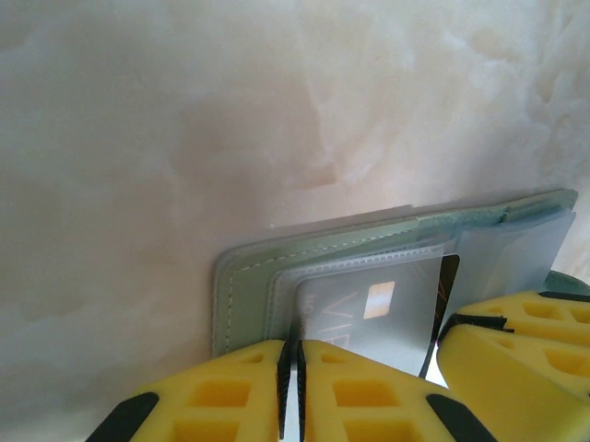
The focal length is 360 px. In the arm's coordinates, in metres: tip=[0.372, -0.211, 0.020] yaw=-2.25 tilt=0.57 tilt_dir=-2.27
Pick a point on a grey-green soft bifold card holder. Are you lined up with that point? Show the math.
Grey-green soft bifold card holder: pixel (361, 284)
Going straight down, the gripper lands at: (292, 356)
Error right in the picture ≈ 0.021 m
Error up in the picture ≈ 0.016 m
Picture right, in the arm's axes = (cos(yaw), sin(yaw)) = (cos(-2.25), sin(-2.25)) = (-0.628, -0.778)
Picture up, in the arm's axes = (-sin(yaw), cos(yaw)) = (0.778, -0.628)
Move = error right × picture right + error up × picture up = 0.021 × (-0.628, -0.778) + 0.016 × (0.778, -0.628) = (-0.001, -0.026) m
Goal = tip + move = (0.372, -0.211) + (-0.001, -0.026) = (0.371, -0.237) m
Distance to move = √((-0.001)² + (-0.026)²) = 0.026 m
Lined up (within 0.02 m)? 0.026 ≥ 0.02, so no
